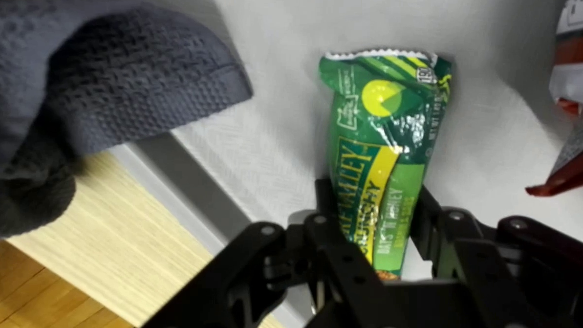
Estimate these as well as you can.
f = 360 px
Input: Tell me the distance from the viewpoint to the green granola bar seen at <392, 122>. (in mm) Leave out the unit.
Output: 130
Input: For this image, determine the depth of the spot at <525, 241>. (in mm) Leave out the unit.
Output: 111
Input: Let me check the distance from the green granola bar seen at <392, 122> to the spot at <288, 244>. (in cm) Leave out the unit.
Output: 5.8
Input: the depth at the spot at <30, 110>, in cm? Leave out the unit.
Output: 12.8
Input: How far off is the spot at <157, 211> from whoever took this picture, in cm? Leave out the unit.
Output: 18.9
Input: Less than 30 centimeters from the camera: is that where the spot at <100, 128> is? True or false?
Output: True.
